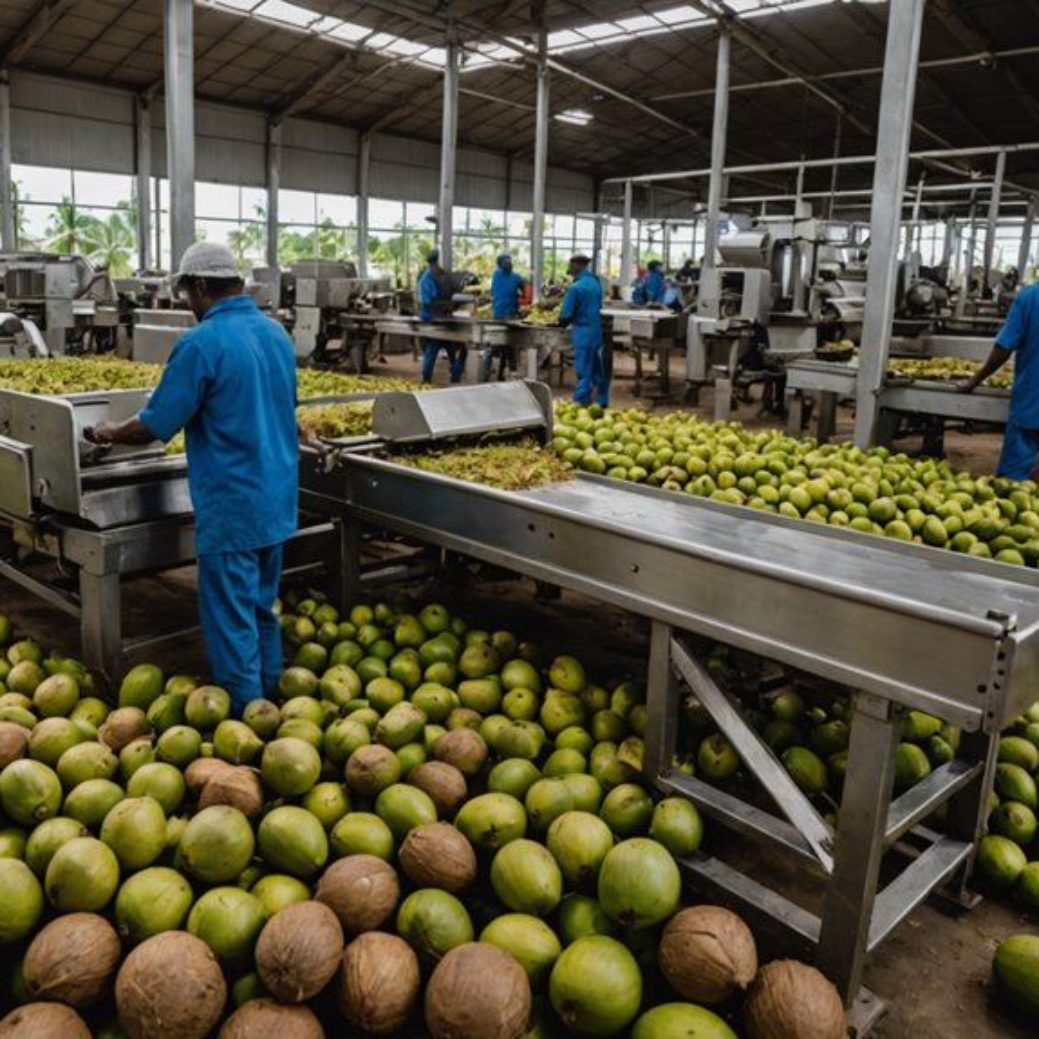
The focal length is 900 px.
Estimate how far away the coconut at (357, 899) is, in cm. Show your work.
Endpoints: (315, 894), (400, 894)
Actual span: about 21.1 cm
Span in the image = 400 - 315 = 85 px
Distance = focal length * actual span / span in the image = 900 * 21.1 / 85 = 223.4 cm
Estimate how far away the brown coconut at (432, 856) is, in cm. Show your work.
Endpoints: (397, 856), (477, 857)
Actual span: about 21.3 cm
Span in the image = sqrt((477 - 397)^2 + (857 - 856)^2) = 80 px
Distance = focal length * actual span / span in the image = 900 * 21.3 / 80 = 239.6 cm
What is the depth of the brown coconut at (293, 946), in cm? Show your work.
Endpoints: (299, 901), (299, 1003)
Actual span: about 22.5 cm
Span in the image = 1003 - 901 = 102 px
Distance = focal length * actual span / span in the image = 900 * 22.5 / 102 = 198.5 cm
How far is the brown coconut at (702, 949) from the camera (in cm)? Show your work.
Endpoints: (657, 956), (758, 956)
Actual span: about 23.1 cm
Span in the image = 758 - 657 = 101 px
Distance = focal length * actual span / span in the image = 900 * 23.1 / 101 = 205.8 cm
